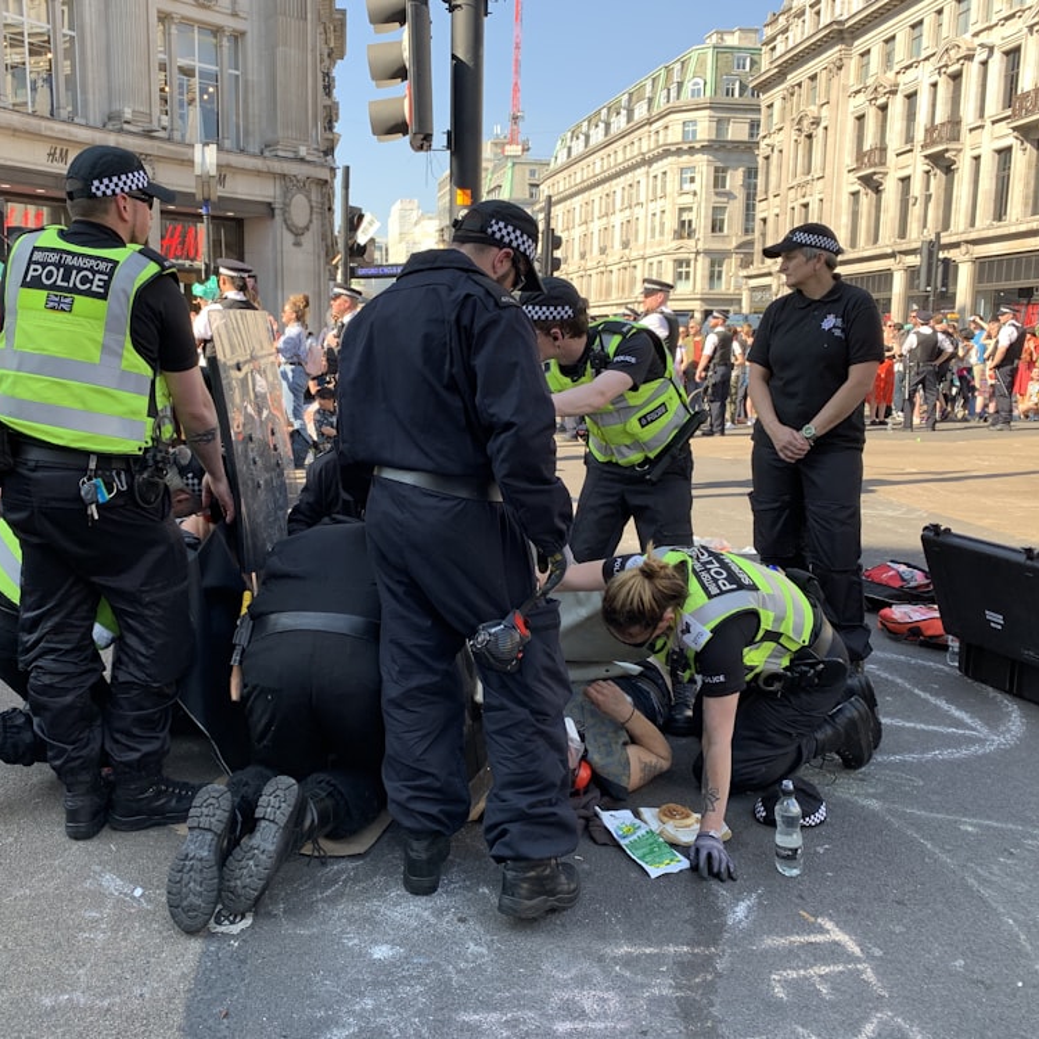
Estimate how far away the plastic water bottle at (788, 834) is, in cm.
310.9
